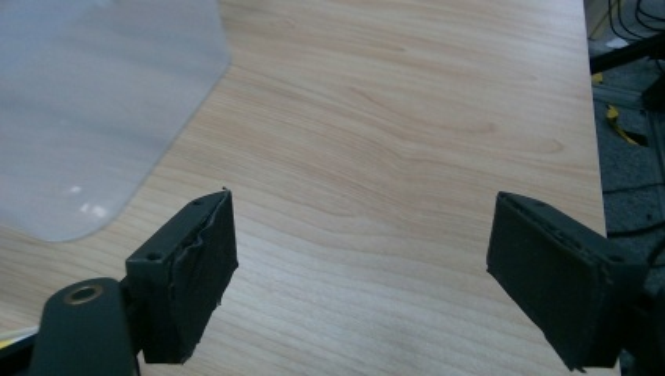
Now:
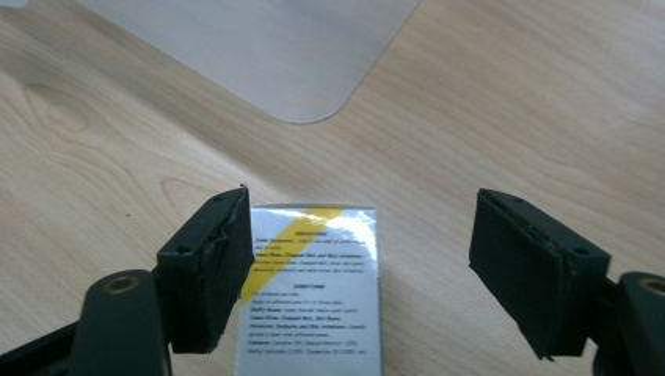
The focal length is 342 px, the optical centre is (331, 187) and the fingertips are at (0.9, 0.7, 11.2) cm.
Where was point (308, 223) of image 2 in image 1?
out of view
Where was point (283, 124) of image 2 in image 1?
[53, 244]
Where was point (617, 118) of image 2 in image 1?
[395, 159]
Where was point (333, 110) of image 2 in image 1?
[110, 217]
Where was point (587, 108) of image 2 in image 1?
[367, 157]
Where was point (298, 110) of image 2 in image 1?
[71, 226]
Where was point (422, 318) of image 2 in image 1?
out of view
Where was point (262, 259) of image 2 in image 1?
out of view
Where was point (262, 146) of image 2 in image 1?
[26, 274]
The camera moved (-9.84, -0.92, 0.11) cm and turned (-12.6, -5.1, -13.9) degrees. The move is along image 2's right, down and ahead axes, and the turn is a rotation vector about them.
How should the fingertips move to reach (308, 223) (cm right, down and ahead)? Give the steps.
Match in image 1: out of view, so can't triangulate
Depth by eye: about 12.2 cm
Right of the camera = (x - centre x) * depth / focal length = (308 - 331) * 12.2 / 342 = -0.8 cm
Down from the camera = (y - centre y) * depth / focal length = (223 - 187) * 12.2 / 342 = 1.3 cm
Offset = (right, down, depth) - fingertips = (-0.8, 1.3, 12.2) - (0.9, 0.7, 11.2) = (-1.7, 0.6, 1.0) cm
Between the fingers? maybe
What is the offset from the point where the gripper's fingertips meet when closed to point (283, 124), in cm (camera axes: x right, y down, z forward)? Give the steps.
Match in image 1: (53, 244)
Lens distortion: small
Corrected for the turn = (53, 244) rotated by (12.6, 5.1, 13.9) degrees = (102, 107)
Shift in x = 102 - 283 = -181 px
Pixels from centre = 102 - 331 = -229 px
Depth = (focal length * move right - pixels from centre * move ahead) / shift = (342 * (-9.84) - (-229) * 0.11) / (-181) = (-3365.28 - (-25.19)) / (-181) = -3340.09 / (-181) = 18.5 cm
Right of the camera = (x - centre x) * depth / focal length = (283 - 331) * 18.5 / 342 = -2.6 cm
Down from the camera = (y - centre y) * depth / focal length = (124 - 187) * 18.5 / 342 = -3.4 cm
Offset = (right, down, depth) - fingertips = (-2.6, -3.4, 18.5) - (0.9, 0.7, 11.2) = (-3.5, -4.1, 7.3) cm
Between the fingers? no
